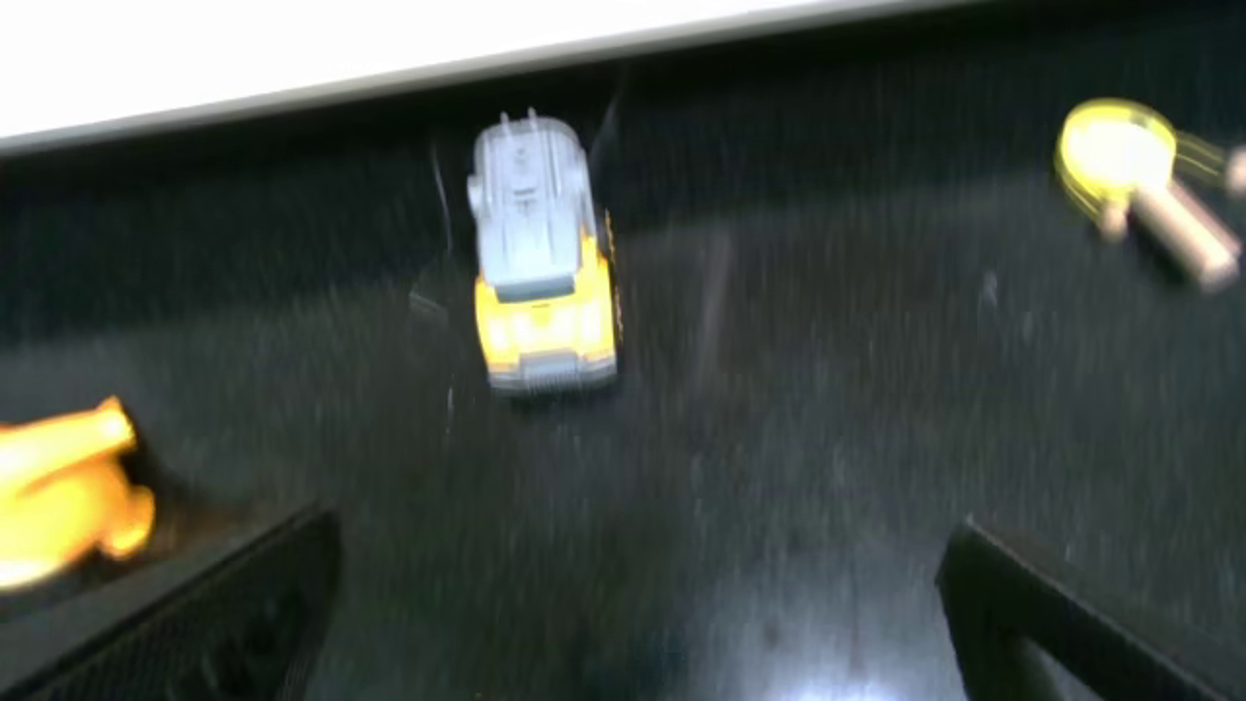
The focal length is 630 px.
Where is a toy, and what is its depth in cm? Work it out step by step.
Pixel: (542, 240)
Edge pixels: (533, 113), (551, 387)
Size in the image = sqrt((551 - 533)^2 + (387 - 113)^2) = 275 px
Real size: about 11.7 cm
Depth = focal length * real size / size in the image = 630 * 11.7 / 275 = 26.8 cm
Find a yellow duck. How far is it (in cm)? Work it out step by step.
Pixel: (74, 509)
Edge pixels: (45, 421), (80, 557)
Size in the image = sqrt((80 - 45)^2 + (557 - 421)^2) = 140 px
Real size: about 5.6 cm
Depth = focal length * real size / size in the image = 630 * 5.6 / 140 = 25.2 cm
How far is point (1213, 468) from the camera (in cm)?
25.2
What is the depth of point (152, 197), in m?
0.364
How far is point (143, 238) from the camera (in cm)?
35.1
